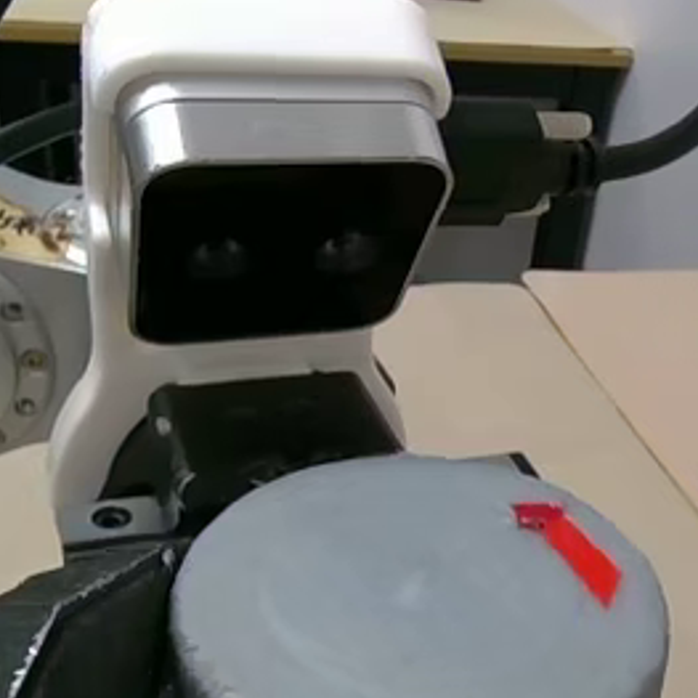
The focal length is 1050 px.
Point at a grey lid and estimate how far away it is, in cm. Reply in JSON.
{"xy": [407, 672], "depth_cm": 9.0}
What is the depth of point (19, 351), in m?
0.229
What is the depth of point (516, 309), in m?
0.663
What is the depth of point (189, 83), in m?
0.127
